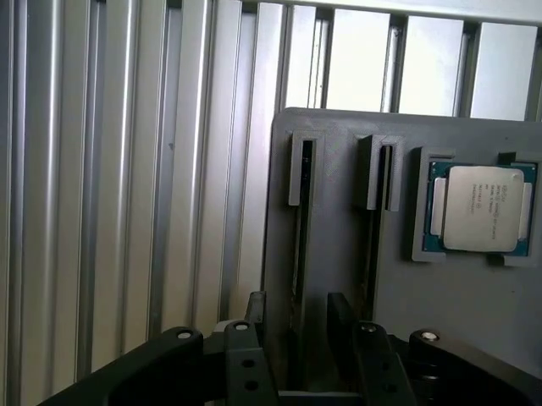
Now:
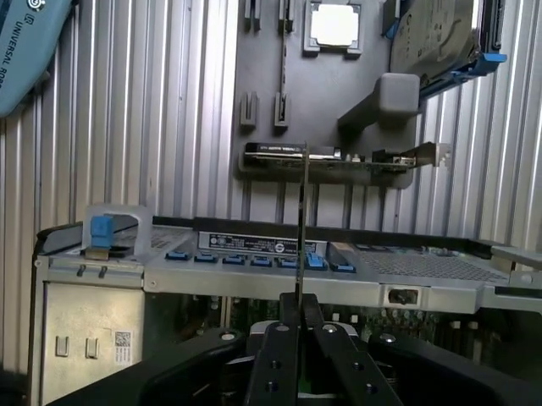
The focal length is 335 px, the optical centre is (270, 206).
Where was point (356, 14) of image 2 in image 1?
[529, 185]
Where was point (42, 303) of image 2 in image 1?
out of view
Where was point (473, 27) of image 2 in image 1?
out of view
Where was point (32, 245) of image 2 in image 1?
out of view
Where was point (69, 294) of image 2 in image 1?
out of view
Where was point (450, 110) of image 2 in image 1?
out of view
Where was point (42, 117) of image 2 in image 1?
out of view
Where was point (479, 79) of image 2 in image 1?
out of view
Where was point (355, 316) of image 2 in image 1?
out of view
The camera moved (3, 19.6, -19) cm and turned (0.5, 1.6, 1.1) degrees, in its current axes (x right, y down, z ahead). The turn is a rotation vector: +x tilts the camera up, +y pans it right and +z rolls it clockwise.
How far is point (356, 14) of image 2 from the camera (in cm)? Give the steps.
Match in image 1: (529, 185)
Lens distortion: small
Without the rotation = (529, 185) rotated by (-0.5, -1.6, -1.1) degrees = (514, 184)
Parallax in y = 184 - 14 = 170 px
Pixels from centre = 184 - 206 = -22 px
Depth = (focal length * move down - pixels from centre * move ahead) / parallax = (335 * 19.6 - (-22) * (-19)) / 170 = (6566 - 418) / 170 = 6148 / 170 = 36.2 cm
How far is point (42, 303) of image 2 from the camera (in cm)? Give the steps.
Match in image 1: out of view, so can't triangulate
Estimated depth ≈ 21.7 cm
